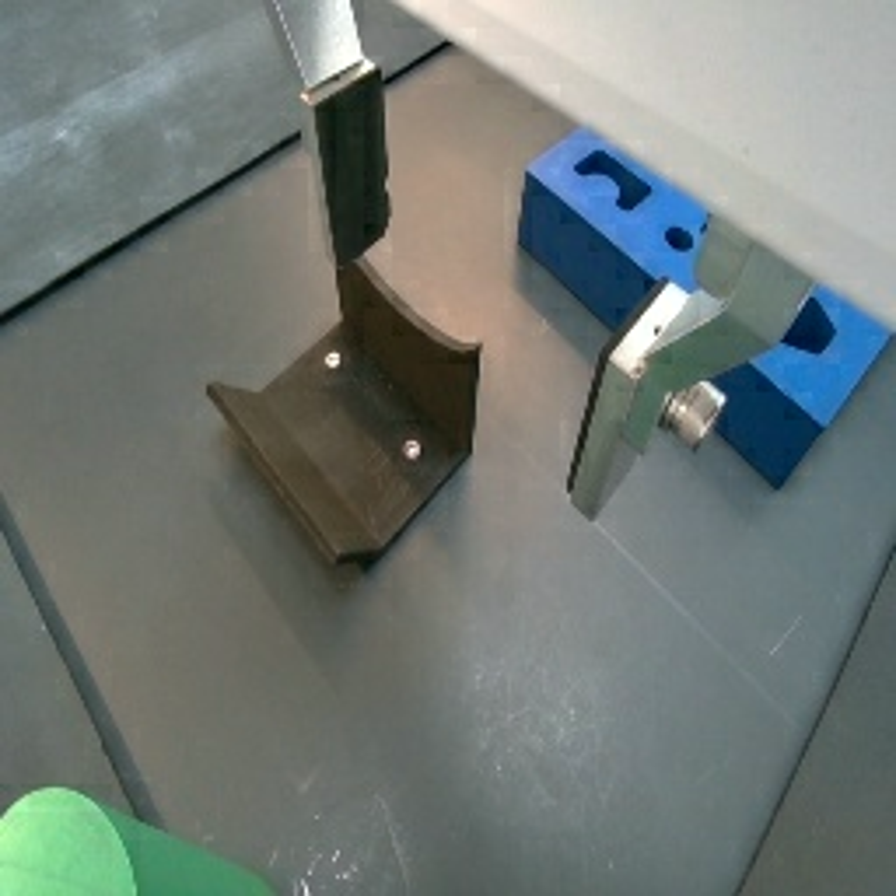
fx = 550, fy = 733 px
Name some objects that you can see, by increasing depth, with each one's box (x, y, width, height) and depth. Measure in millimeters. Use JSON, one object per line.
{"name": "black plastic bracket", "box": [206, 262, 274, 302], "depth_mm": 347}
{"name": "blue block", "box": [518, 130, 371, 356], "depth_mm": 369}

